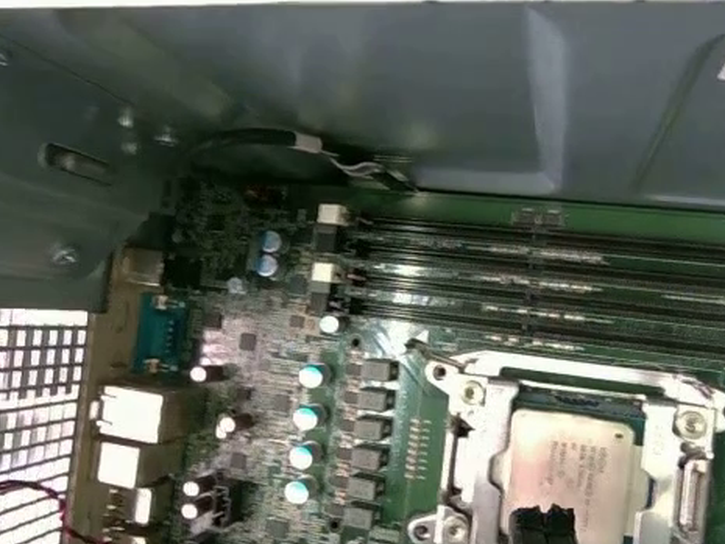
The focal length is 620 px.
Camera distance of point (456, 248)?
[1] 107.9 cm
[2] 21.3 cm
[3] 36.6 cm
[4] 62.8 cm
[2] 21.3 cm
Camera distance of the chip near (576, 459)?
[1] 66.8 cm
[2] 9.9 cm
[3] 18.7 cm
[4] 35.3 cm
[3] 18.7 cm
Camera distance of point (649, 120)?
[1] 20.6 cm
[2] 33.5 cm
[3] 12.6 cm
[3] 12.6 cm
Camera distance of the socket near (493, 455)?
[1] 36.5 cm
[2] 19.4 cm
[2] 19.4 cm
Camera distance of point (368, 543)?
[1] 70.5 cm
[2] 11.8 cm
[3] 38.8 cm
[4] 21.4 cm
[4] 21.4 cm
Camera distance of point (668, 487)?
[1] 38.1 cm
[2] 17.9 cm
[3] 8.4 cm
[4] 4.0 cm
[2] 17.9 cm
